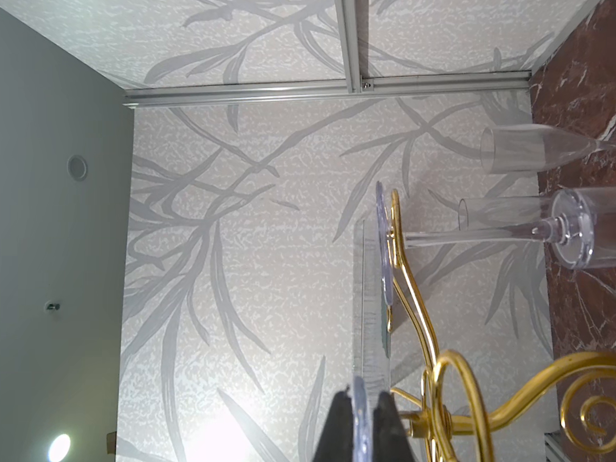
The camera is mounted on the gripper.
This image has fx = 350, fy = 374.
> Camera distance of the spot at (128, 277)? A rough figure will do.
about 0.91 m
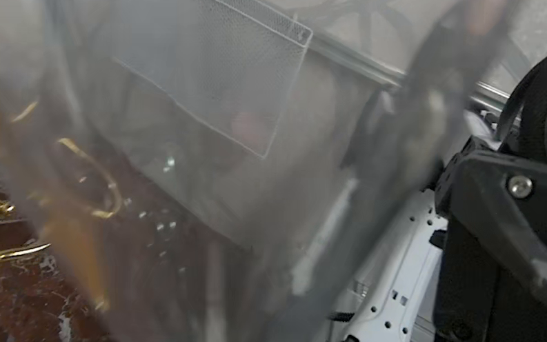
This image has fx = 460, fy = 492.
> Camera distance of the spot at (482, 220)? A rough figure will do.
about 0.17 m
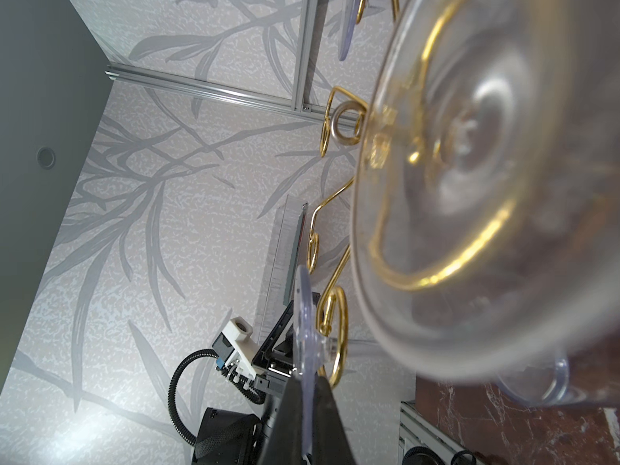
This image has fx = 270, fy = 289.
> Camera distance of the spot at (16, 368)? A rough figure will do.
about 0.60 m
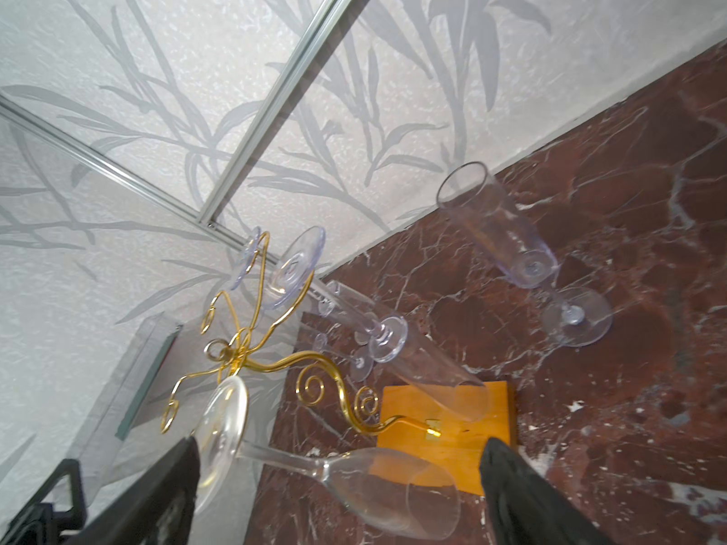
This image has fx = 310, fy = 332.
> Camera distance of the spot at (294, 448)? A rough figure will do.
about 0.69 m
